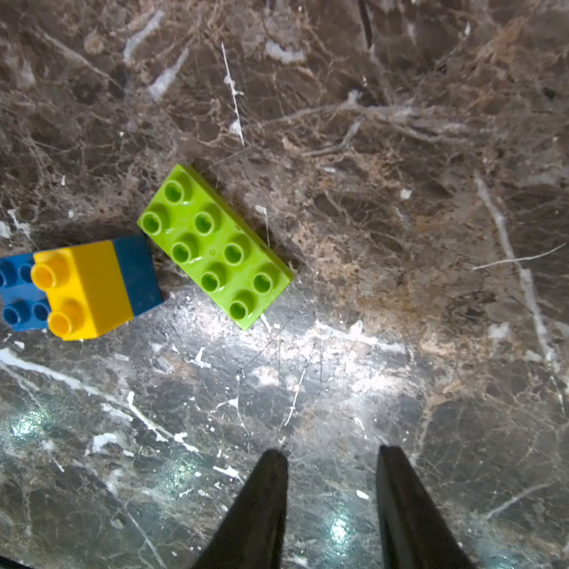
Which side of centre would the lime-green brick at (189, 222) appear on in a copy of this photo wrongly mirrored left-to-right twice, left or right?
[A] right
[B] left

B

To get the yellow brick at (76, 273) out of the picture by the longest sideways route, do I slide it right or left?
[A] left
[B] right

B

Seen from the camera, does reaching the lime-green brick at (189, 222) from its right put the hand between the blue brick at (25, 313) and the lime-green brick at (189, 222)?
[A] no
[B] yes

A

Would a gripper entering from the right border of the photo reach the blue brick at (25, 313) sooner than one entering from the left border?
[A] yes
[B] no

B

Measuring the gap starting at the yellow brick at (76, 273) and ending at the gripper, which direction would the ruler point, from the camera's view, left or right?
[A] left
[B] right

B

